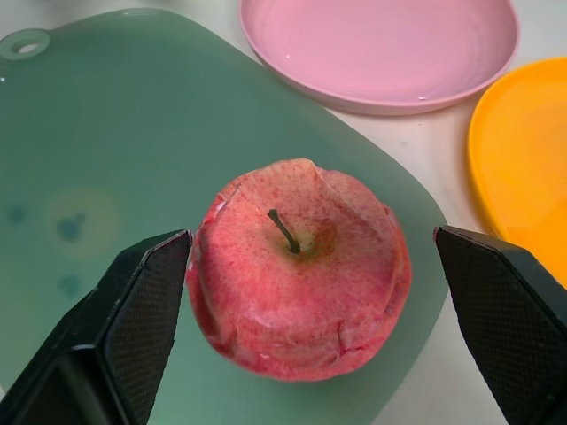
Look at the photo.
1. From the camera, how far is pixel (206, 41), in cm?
About 26 cm.
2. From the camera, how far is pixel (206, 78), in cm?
About 24 cm.
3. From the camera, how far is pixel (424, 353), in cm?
About 14 cm.
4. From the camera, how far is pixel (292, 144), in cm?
About 22 cm.
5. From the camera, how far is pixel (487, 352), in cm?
About 8 cm.
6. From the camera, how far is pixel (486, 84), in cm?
About 23 cm.
